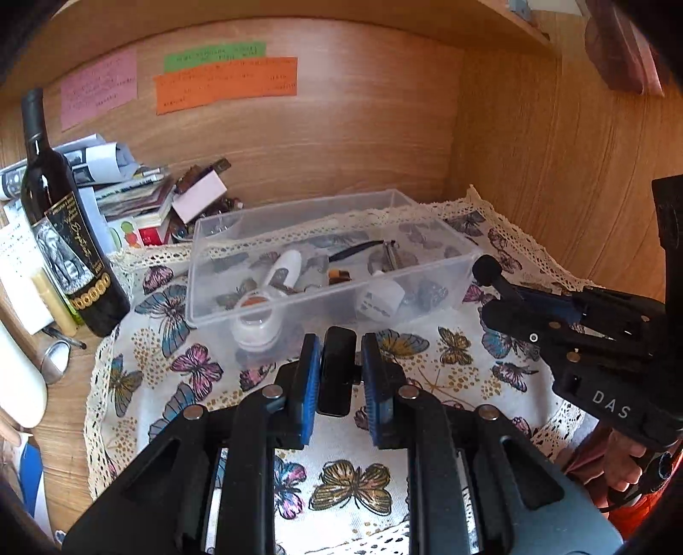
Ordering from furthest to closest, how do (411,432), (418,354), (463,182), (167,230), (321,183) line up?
(463,182) > (321,183) > (167,230) > (418,354) > (411,432)

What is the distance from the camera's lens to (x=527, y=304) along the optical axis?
0.135 m

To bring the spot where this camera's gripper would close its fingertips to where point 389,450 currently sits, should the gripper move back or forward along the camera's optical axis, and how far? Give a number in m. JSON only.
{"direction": "forward", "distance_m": 0.024}

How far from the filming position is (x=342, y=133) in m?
0.377

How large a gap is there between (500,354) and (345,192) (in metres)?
0.354

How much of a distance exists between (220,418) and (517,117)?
0.491m

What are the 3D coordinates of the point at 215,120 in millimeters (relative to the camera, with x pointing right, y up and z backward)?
(-178, 220, -291)

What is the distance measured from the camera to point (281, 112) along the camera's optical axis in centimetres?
32.3

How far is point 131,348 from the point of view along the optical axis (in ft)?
0.637

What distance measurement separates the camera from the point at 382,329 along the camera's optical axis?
24.2cm

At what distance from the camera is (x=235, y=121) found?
0.305m

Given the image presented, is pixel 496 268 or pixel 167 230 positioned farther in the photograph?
pixel 167 230

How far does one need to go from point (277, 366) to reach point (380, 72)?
43.5 centimetres

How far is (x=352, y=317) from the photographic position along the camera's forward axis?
0.686 feet

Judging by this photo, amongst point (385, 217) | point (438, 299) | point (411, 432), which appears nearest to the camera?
point (411, 432)

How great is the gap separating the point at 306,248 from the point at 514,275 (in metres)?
0.299

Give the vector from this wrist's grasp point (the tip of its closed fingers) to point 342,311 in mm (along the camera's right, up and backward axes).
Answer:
(0, 8, -67)

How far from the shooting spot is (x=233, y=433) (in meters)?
0.056

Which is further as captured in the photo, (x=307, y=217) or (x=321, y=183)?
(x=321, y=183)

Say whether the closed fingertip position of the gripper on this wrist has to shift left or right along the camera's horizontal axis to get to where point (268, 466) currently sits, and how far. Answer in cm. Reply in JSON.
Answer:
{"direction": "left", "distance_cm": 1.8}

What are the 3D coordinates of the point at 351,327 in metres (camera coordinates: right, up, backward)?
(0.009, -0.044, -0.219)

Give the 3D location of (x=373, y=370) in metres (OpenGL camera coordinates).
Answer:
(0.012, -0.034, -0.091)

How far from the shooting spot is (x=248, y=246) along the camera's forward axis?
1.069 ft

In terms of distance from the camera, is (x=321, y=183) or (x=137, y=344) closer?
(x=137, y=344)

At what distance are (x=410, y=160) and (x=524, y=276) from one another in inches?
11.40

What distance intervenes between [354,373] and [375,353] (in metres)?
0.018

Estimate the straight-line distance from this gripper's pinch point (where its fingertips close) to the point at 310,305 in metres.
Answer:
0.053
